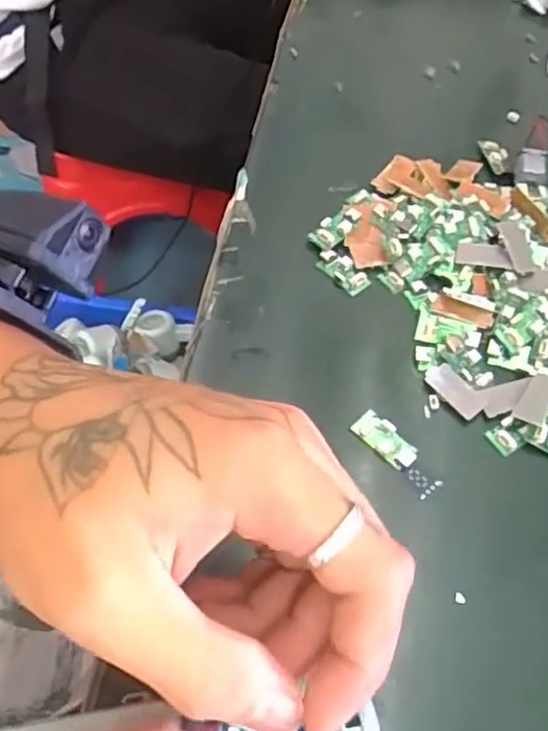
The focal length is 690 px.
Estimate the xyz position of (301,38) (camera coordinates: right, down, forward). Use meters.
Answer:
(0.020, -0.227, 0.487)

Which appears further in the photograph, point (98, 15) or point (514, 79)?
point (98, 15)

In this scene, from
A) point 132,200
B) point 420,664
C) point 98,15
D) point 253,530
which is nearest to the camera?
point 253,530

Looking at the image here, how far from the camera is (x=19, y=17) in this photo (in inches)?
28.95

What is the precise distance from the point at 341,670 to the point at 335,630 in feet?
0.04

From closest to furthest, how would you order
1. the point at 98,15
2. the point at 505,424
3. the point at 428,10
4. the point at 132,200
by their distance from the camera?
the point at 505,424, the point at 428,10, the point at 98,15, the point at 132,200

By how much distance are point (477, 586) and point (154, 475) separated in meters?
0.17

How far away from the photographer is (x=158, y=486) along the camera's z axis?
0.17 meters

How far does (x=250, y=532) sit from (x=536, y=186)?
310mm

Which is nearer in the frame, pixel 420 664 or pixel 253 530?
pixel 253 530

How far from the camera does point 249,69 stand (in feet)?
2.38

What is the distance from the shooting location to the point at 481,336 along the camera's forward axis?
1.119 ft

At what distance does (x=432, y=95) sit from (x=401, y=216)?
0.14 meters

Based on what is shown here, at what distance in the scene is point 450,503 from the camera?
300 mm

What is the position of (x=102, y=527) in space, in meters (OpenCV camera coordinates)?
(-0.042, 0.040, 0.172)

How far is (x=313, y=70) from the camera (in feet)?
1.55

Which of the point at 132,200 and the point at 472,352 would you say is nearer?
the point at 472,352

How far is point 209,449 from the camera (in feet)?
0.58

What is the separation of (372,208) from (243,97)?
0.38 meters

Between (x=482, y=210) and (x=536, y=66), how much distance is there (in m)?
0.17

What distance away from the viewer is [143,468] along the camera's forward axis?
17.4cm

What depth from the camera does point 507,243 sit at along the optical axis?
1.187 feet

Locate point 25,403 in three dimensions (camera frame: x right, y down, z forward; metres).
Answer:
(-0.069, 0.011, 0.196)
